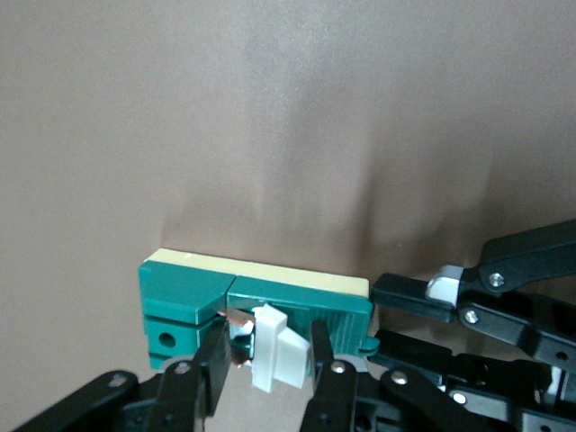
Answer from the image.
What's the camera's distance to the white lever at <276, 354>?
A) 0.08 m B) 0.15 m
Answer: B)
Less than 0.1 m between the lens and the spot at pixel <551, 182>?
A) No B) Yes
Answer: A)
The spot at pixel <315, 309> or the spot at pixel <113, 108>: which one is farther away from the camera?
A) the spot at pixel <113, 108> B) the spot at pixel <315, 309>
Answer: A)
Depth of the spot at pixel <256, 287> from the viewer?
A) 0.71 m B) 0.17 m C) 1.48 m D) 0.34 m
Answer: B)
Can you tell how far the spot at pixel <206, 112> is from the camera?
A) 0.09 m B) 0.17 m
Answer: B)
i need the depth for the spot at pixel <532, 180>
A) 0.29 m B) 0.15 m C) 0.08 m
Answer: B)
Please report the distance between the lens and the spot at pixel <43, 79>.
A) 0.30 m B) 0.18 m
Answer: B)
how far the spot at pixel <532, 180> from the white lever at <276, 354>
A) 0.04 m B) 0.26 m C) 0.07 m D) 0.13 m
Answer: D)
